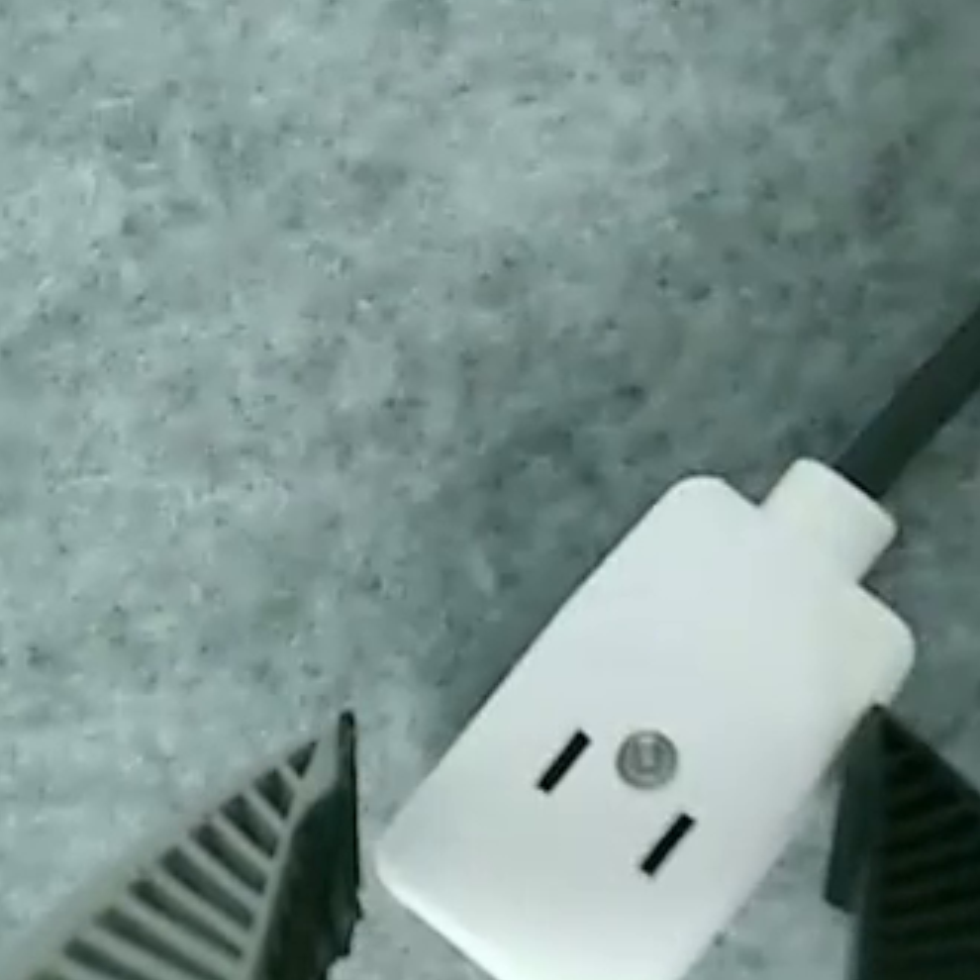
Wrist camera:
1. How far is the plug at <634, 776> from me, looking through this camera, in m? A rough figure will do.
Maybe 0.12 m.
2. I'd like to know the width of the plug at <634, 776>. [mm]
Probably around 29 mm.
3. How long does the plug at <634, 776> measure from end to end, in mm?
About 56 mm.
